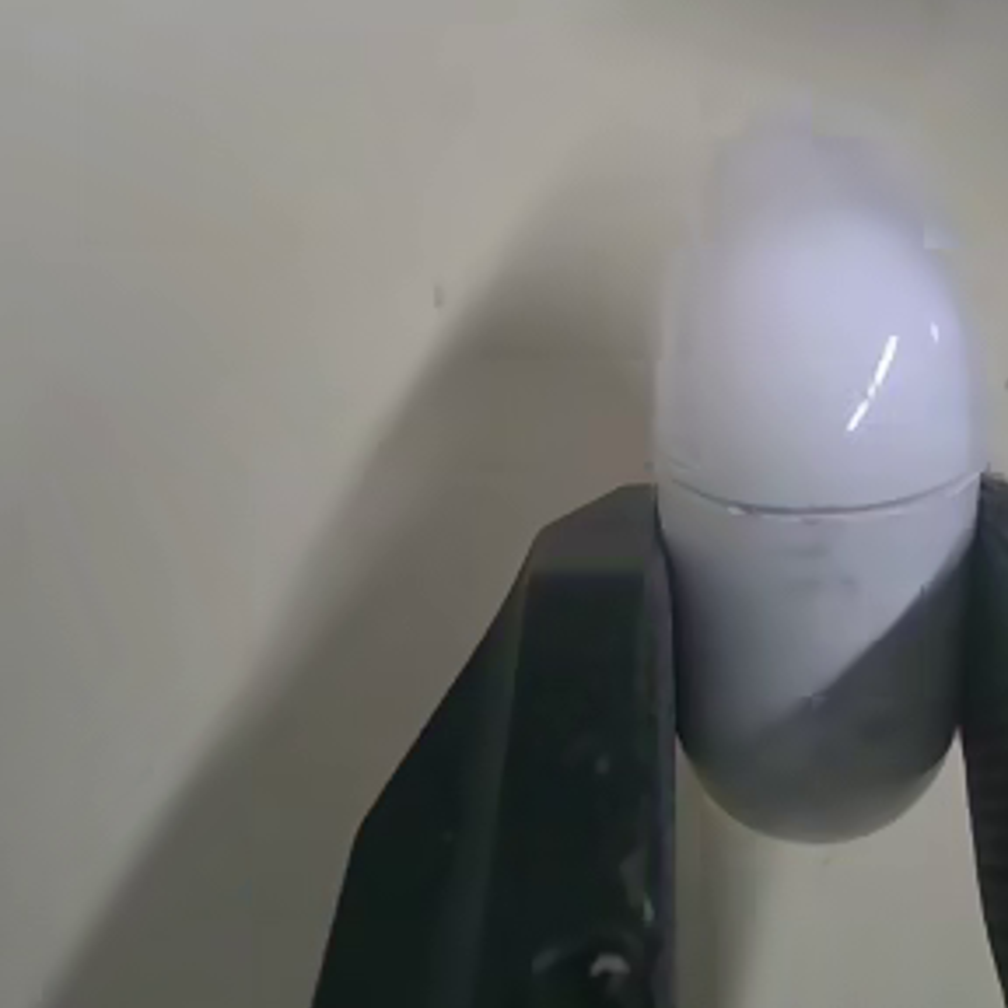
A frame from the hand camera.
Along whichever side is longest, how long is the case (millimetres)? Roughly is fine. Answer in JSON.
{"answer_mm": 45}

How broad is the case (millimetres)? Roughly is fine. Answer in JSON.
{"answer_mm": 19}

